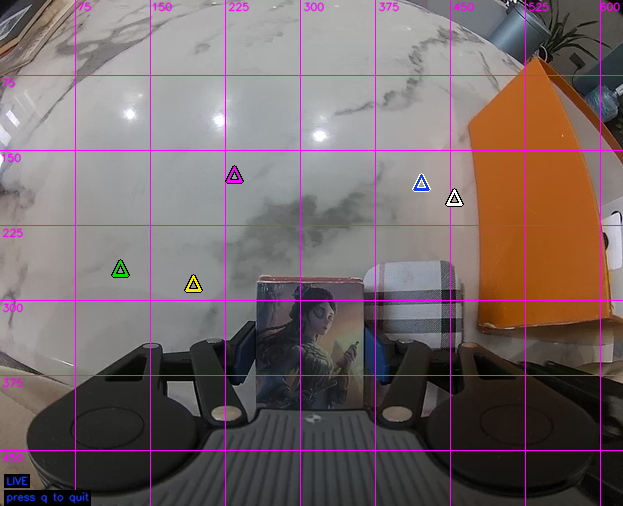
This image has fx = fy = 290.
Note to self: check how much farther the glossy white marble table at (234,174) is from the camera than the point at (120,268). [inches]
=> 1.2
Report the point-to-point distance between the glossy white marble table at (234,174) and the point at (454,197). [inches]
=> 7.0
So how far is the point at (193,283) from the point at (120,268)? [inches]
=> 2.1
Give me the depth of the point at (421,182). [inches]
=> 8.6
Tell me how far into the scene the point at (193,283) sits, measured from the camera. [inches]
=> 6.6
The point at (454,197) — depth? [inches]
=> 8.8
